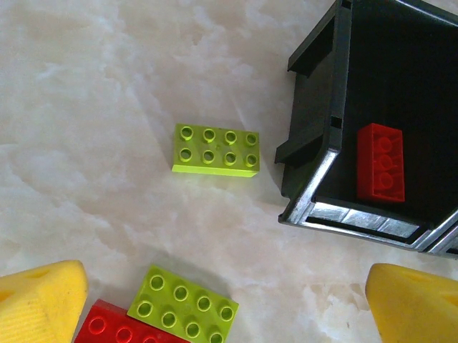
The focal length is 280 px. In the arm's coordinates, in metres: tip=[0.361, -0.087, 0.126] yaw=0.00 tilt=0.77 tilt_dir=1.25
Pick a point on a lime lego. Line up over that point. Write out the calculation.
Lime lego: pixel (182, 307)
Going straight down, the gripper lands at: (178, 262)
Error right in the picture ≈ 0.001 m
Error up in the picture ≈ -0.026 m
Picture right, in the arm's axes = (cos(yaw), sin(yaw)) = (cos(0.00), sin(0.00)) = (1.000, 0.000)
Picture up, in the arm's axes = (-sin(yaw), cos(yaw)) = (0.000, 1.000)
Move = error right × picture right + error up × picture up = 0.001 × (1.000, 0.000) + (-0.026) × (0.000, 1.000) = (0.001, -0.026) m
New position = tip + move = (0.361, -0.087) + (0.001, -0.026) = (0.362, -0.113) m
Distance to move = √(0.001² + (-0.026)²) = 0.026 m
Lined up to begin with (within 0.02 m)? 0.026 ≥ 0.02, so no
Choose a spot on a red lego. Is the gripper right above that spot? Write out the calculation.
Red lego: pixel (381, 163)
Going straight down, the gripper lands at: (178, 262)
Error right in the picture ≈ 0.162 m
Error up in the picture ≈ 0.081 m
Picture right, in the arm's axes = (cos(yaw), sin(yaw)) = (cos(0.00), sin(0.00)) = (1.000, 0.000)
Picture up, in the arm's axes = (-sin(yaw), cos(yaw)) = (0.000, 1.000)
Move = error right × picture right + error up × picture up = 0.162 × (1.000, 0.000) + 0.081 × (0.000, 1.000) = (0.162, 0.081) m
New position = tip + move = (0.361, -0.087) + (0.162, 0.081) = (0.523, -0.006) m
Distance to move = √(0.162² + 0.081²) = 0.181 m
Lined up (within 0.02 m)? 0.181 ≥ 0.02, so no
